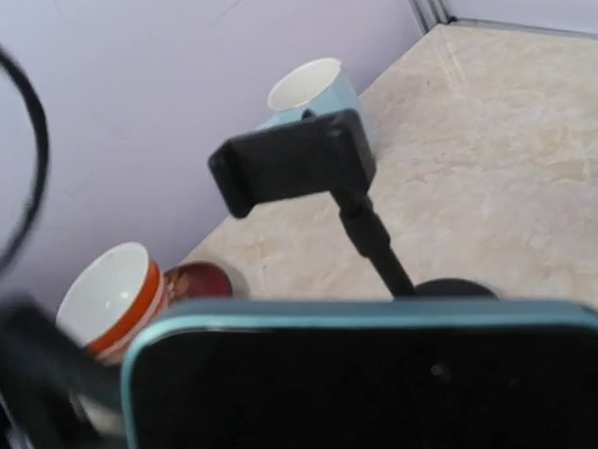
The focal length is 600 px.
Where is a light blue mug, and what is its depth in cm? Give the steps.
Pixel: (317, 76)
Edge pixels: (274, 86), (362, 106)
Apparent size = sqrt((362 - 274)^2 + (106 - 86)^2) = 90 px
True size ≈ 9.5 cm
Distance from the camera = focal length * true size / apparent size = 600 * 9.5 / 90 = 63.3 cm
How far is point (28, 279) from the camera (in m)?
0.604
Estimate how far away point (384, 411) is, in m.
0.072
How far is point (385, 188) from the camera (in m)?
0.597
